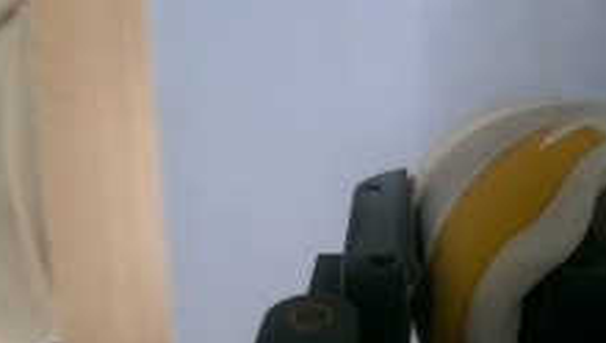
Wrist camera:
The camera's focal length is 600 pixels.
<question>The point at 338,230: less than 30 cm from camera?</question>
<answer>yes</answer>
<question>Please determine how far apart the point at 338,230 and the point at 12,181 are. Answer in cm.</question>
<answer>14.4 cm</answer>
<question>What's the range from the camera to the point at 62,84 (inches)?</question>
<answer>7.6 in</answer>
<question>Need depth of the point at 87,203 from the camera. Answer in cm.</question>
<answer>19.7 cm</answer>
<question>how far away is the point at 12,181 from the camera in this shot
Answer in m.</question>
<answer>0.249 m</answer>
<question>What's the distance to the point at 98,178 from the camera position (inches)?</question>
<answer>7.7 in</answer>
